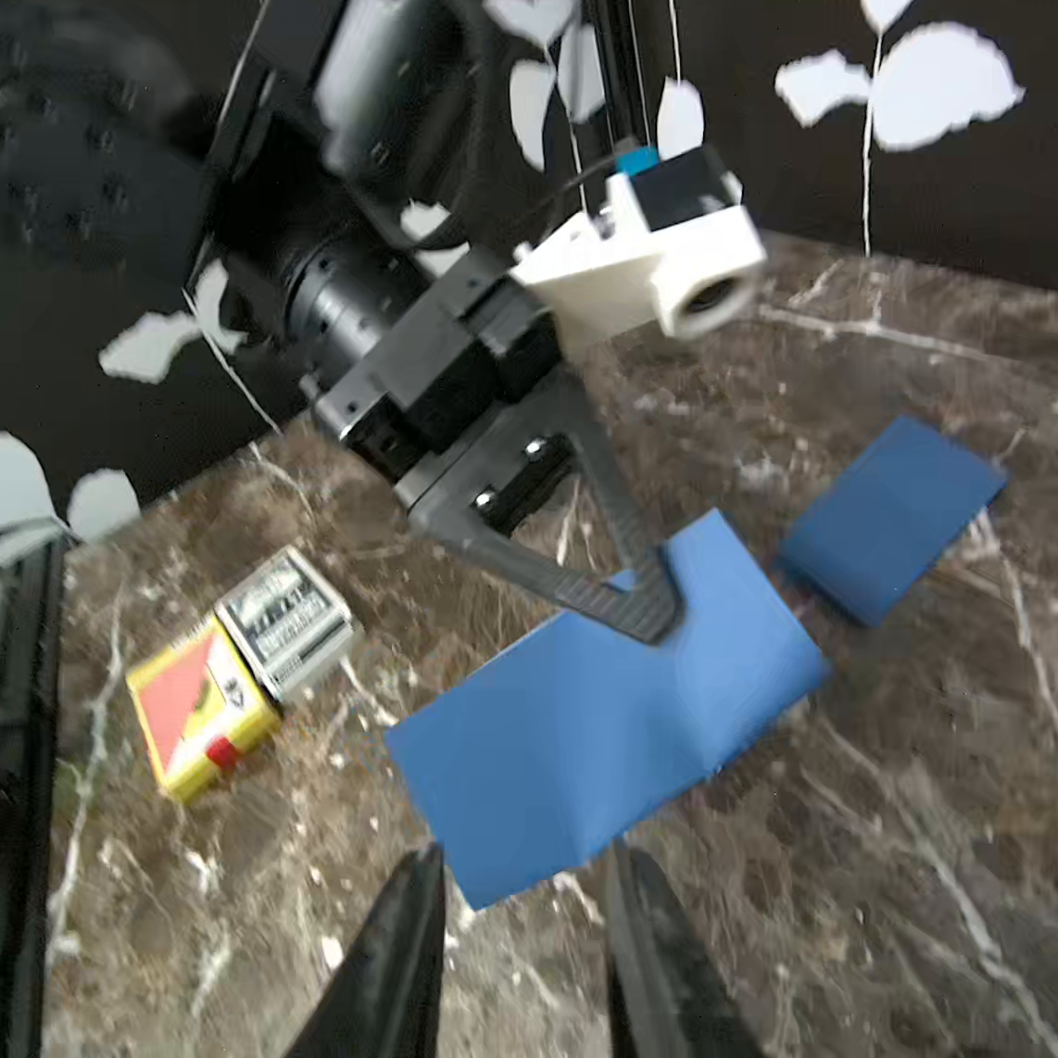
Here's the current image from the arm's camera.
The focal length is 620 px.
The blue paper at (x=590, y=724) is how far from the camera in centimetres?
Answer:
About 17.8 centimeters.
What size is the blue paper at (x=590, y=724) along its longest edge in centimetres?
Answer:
About 11.6 centimeters.
